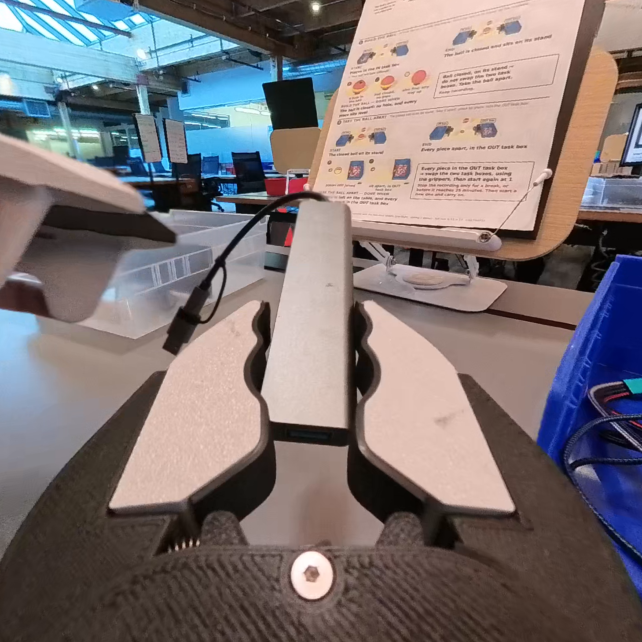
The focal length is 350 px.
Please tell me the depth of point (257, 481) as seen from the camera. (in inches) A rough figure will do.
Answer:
3 inches
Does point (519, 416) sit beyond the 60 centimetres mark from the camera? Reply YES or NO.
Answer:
NO
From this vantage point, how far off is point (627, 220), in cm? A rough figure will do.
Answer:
130 centimetres
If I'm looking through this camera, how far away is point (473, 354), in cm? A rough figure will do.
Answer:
36 centimetres
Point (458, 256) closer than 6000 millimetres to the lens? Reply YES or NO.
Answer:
YES
